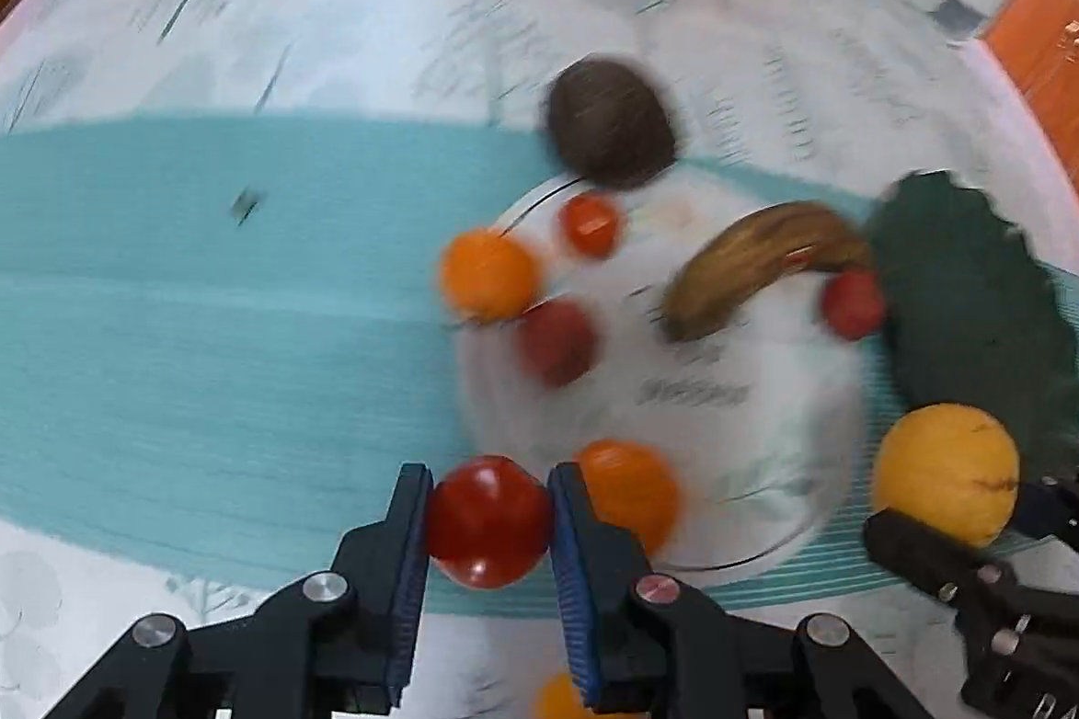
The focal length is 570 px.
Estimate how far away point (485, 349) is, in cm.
22.6
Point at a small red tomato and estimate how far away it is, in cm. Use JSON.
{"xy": [486, 511], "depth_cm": 11.4}
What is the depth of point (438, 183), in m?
0.256
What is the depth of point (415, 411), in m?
0.214
